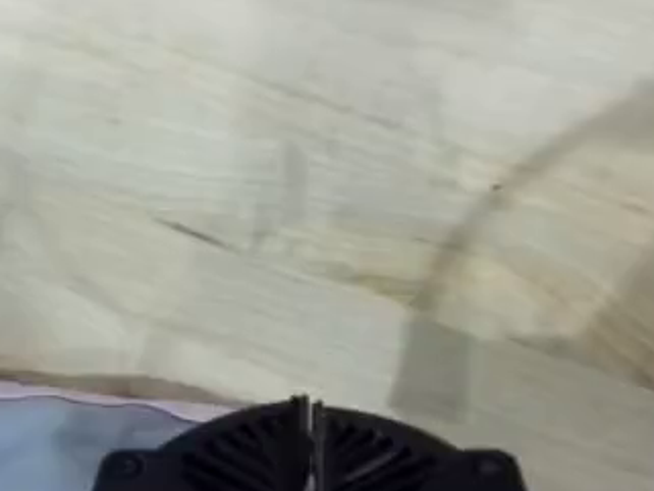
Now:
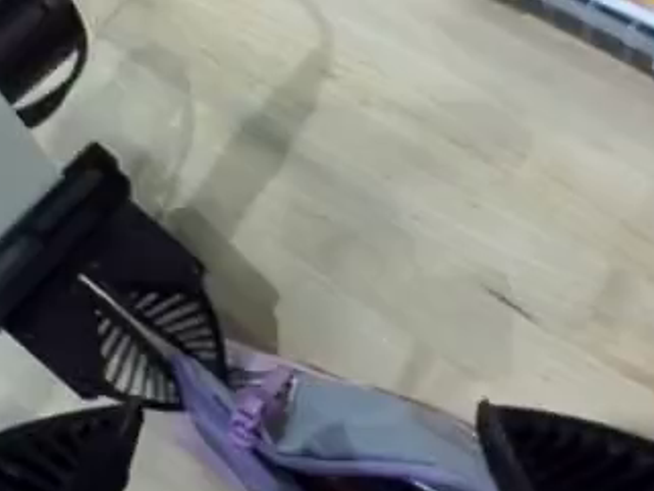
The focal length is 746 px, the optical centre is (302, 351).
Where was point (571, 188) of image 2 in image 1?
[207, 61]
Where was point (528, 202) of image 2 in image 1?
[168, 97]
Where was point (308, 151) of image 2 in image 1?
out of view
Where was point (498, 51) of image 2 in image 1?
out of view
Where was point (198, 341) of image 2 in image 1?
out of view
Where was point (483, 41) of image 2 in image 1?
out of view
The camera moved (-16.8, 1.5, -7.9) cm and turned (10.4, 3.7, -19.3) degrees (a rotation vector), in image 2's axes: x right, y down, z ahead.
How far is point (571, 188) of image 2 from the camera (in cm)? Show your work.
In image 1: (207, 61)
Lens distortion: small
Without the rotation = (207, 61) rotated by (-10.4, -3.7, 19.3) degrees = (240, 183)
Disparity in x = 240 - 571 = -331 px
Pixels from centre = 240 - 302 = -62 px
Depth = (focal length * move right - pixels from centre * move ahead) / disparity = (746 * (-16.8) - (-62) * (-7.9)) / (-331) = (-12532.8 - 489.8) / (-331) = -13022.6 / (-331) = 39.3 cm
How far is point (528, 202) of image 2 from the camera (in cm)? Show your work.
In image 1: (168, 97)
Lens distortion: small
Without the rotation = (168, 97) rotated by (-10.4, -3.7, 19.3) degrees = (193, 201)
Disparity in x = 193 - 528 = -335 px
Pixels from centre = 193 - 302 = -109 px
Depth = (focal length * move right - pixels from centre * move ahead) / disparity = (746 * (-16.8) - (-109) * (-7.9)) / (-335) = (-12532.8 - 861.1) / (-335) = -13393.9 / (-335) = 40.0 cm
